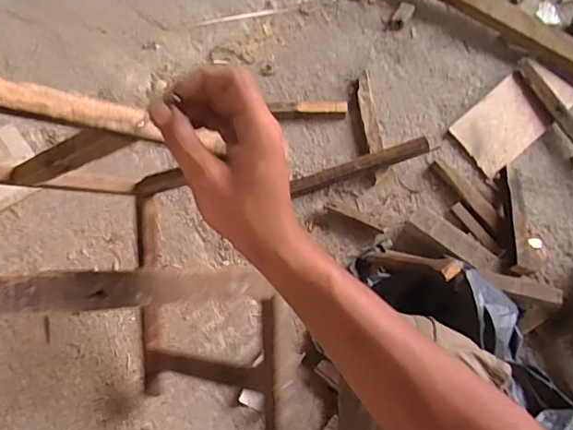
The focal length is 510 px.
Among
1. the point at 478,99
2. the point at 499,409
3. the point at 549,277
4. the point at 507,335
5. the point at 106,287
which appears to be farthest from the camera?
the point at 478,99

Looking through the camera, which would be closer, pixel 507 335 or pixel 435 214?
pixel 507 335

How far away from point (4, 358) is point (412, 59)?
0.950 meters

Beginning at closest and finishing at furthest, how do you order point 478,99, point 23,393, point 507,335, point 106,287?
1. point 106,287
2. point 507,335
3. point 23,393
4. point 478,99

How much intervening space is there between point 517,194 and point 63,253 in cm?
79.8

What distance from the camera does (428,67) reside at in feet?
3.547

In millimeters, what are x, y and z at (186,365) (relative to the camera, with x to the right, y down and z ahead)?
(-124, 189, 637)

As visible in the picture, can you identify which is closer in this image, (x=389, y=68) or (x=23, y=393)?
(x=23, y=393)

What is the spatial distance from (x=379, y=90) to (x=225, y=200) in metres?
0.785

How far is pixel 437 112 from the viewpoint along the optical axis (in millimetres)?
1032

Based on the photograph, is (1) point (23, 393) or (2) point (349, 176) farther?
(2) point (349, 176)

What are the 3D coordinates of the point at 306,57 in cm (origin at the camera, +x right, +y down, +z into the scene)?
(4.4, -33.5, 111.2)

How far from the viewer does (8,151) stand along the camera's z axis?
965mm

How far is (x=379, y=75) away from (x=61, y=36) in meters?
0.668

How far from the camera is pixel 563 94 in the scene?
101.5cm

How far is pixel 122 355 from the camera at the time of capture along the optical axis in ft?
2.624

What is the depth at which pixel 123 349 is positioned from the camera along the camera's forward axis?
2.639ft

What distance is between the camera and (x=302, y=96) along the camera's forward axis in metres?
1.059

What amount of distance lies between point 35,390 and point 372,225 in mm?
597

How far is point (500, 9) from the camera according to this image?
111.1 cm

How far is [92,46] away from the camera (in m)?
1.075

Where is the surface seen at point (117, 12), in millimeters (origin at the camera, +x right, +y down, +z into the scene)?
(-361, -433, 1128)

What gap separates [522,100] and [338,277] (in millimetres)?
834
